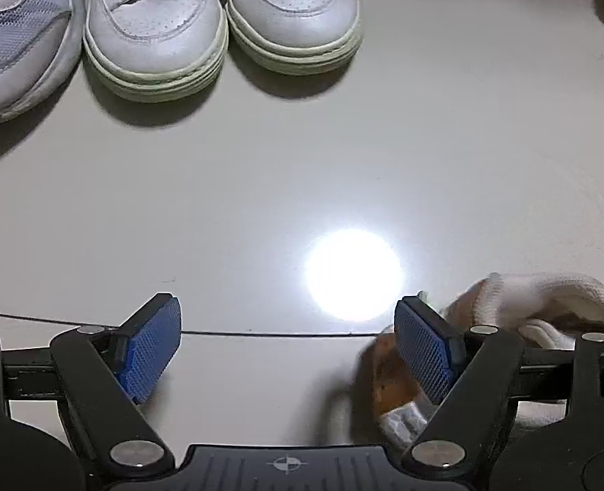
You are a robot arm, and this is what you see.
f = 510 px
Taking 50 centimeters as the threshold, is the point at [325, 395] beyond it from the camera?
nope
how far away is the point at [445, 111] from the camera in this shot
The photo places the point at [445, 111] at a depth of 27.0 centimeters.
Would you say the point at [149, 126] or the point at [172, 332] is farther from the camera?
Out of the point at [149, 126] and the point at [172, 332], the one further from the camera is the point at [149, 126].
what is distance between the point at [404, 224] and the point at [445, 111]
The distance from the point at [404, 224] to the point at [445, 111] is 7.4 centimeters.
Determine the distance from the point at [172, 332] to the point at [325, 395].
Measured in 3D, the distance from the point at [172, 332] to the point at [325, 395] is 9.9 centimeters.
